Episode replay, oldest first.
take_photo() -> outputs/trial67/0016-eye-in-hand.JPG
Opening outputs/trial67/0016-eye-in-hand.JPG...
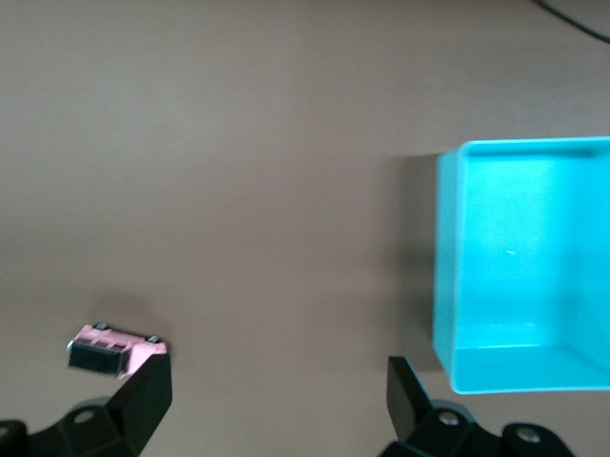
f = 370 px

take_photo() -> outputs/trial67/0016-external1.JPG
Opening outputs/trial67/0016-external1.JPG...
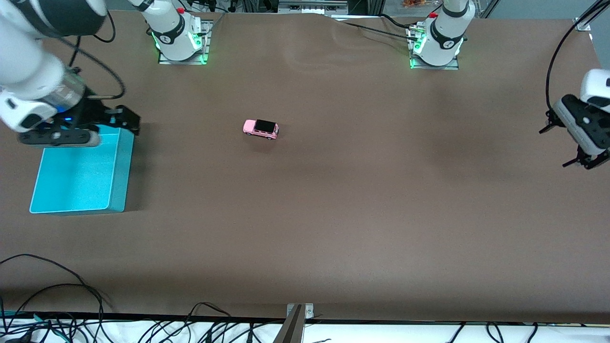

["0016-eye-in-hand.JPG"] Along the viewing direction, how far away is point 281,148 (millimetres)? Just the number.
522
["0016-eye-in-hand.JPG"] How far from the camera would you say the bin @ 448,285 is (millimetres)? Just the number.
492
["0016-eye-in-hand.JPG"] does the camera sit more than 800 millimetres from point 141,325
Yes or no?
no
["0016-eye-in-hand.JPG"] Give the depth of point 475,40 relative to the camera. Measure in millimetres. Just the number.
502
